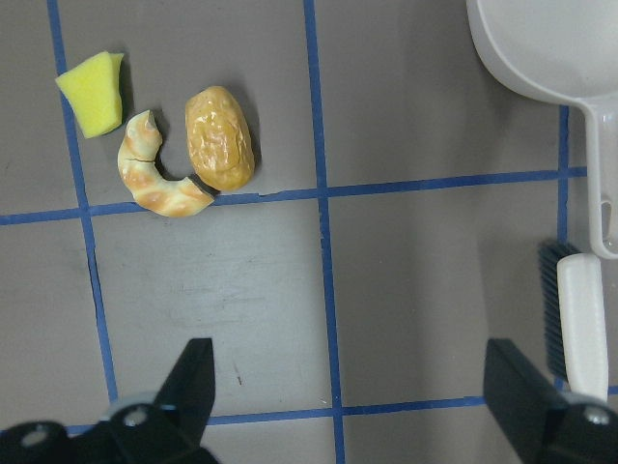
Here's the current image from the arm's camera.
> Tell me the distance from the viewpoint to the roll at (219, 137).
About 0.389 meters.
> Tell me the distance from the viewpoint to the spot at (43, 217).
About 0.449 meters.
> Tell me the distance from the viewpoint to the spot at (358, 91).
About 0.437 meters.
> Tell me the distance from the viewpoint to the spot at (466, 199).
About 0.448 meters.
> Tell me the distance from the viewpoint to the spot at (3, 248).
About 0.453 meters.
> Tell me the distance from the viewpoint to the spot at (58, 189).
About 0.447 meters.
